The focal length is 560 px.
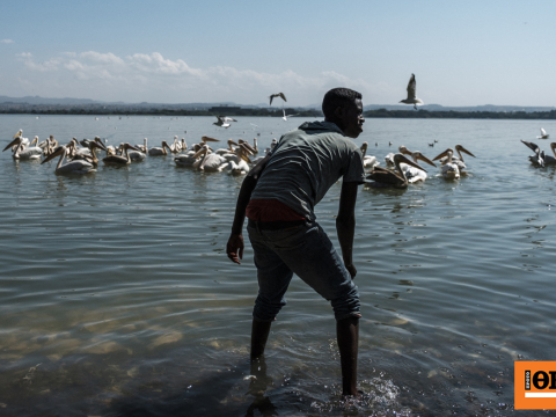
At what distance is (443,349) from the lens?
4.52 meters

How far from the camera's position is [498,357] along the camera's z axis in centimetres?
442

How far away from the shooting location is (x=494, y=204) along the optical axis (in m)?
12.2

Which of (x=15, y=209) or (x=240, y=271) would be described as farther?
(x=15, y=209)

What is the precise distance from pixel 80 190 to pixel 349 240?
1105cm

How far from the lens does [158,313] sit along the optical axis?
200 inches

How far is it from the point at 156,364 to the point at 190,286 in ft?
5.99

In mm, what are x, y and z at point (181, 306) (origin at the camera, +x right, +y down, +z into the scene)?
(-916, 926, 5283)

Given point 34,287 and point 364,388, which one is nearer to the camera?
point 364,388

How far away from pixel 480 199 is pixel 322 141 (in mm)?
10343

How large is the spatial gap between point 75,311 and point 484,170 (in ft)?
56.3

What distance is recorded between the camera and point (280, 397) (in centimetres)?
369

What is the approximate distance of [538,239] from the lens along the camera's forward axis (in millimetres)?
8630

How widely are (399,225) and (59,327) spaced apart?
6.41 m

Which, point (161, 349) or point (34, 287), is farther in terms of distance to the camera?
point (34, 287)

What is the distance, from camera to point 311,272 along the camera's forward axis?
3.38m

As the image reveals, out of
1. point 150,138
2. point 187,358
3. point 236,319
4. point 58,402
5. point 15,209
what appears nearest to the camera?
point 58,402

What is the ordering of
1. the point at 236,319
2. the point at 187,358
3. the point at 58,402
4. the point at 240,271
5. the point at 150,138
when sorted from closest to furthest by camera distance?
the point at 58,402 → the point at 187,358 → the point at 236,319 → the point at 240,271 → the point at 150,138

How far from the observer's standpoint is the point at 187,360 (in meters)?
4.16

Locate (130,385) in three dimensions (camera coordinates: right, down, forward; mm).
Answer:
(-999, 1195, 3753)

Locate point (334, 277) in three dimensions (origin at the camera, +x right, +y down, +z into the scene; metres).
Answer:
(0.33, 0.41, 3.38)

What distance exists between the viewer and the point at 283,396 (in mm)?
3708

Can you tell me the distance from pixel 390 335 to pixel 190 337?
166 centimetres
